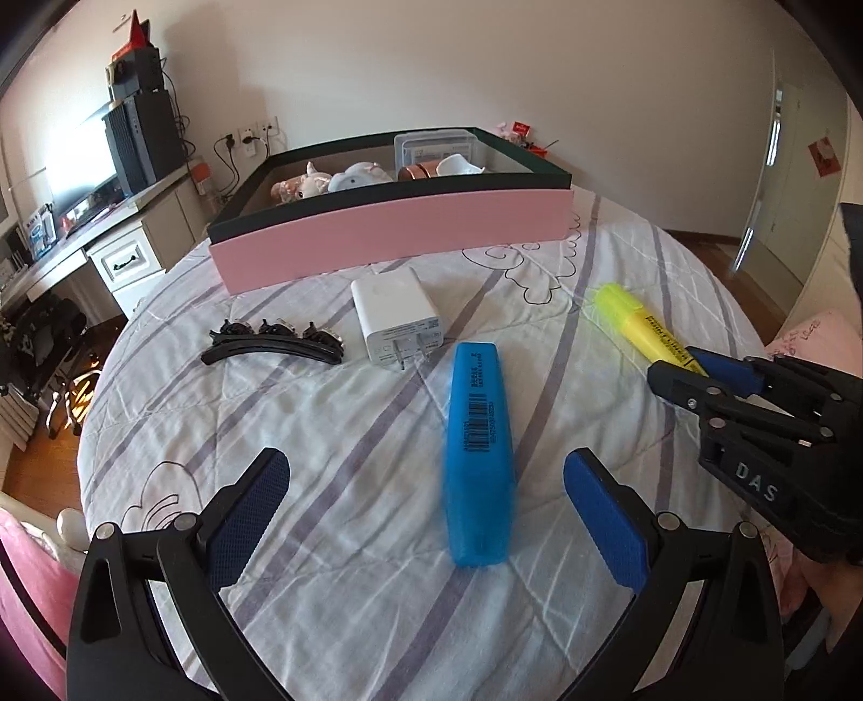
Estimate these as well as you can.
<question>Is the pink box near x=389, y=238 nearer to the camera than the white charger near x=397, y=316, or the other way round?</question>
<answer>The white charger.</answer>
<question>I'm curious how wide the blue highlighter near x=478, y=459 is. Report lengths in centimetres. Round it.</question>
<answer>Approx. 3 cm.</answer>
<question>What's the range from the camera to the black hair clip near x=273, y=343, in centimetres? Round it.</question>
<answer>Approx. 17 cm.</answer>
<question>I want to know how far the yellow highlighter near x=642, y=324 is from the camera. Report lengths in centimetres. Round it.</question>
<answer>Approx. 16 cm.</answer>
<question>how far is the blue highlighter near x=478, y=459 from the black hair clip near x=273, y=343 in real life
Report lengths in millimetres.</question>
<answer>Approx. 126 mm.</answer>
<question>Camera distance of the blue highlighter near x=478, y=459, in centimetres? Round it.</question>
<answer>Approx. 12 cm.</answer>
